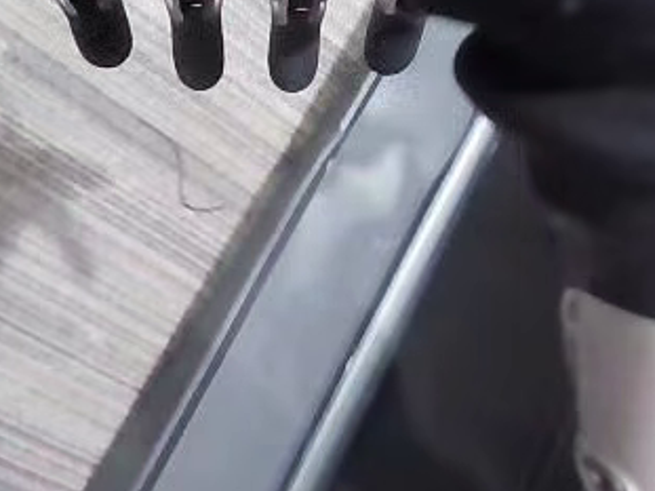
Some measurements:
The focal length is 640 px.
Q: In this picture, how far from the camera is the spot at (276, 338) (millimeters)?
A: 512 millimeters from the camera.
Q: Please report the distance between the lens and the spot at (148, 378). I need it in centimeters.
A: 60.0 centimeters.
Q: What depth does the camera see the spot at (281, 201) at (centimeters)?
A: It's about 55.9 centimeters away.
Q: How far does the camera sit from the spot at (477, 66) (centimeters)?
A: Close to 7.5 centimeters.
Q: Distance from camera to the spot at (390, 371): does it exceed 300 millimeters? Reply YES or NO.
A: YES.
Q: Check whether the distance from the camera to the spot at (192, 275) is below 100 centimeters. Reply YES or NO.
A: YES.
